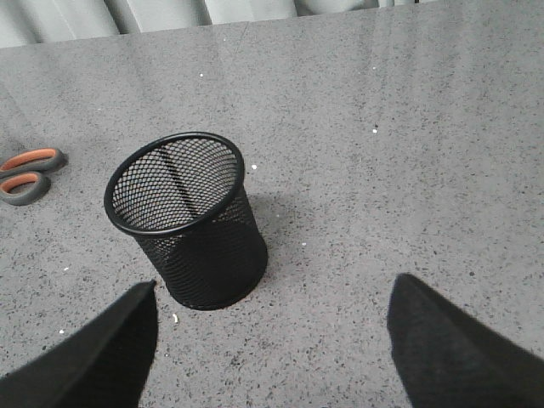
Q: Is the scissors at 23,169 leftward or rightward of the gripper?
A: left
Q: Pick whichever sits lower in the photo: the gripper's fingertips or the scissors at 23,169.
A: the gripper's fingertips
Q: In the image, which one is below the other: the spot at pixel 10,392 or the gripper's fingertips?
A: the spot at pixel 10,392
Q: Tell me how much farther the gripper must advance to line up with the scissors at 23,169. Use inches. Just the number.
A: 13.1
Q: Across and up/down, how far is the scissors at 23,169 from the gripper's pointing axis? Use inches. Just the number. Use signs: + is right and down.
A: [-10.4, 2.4]
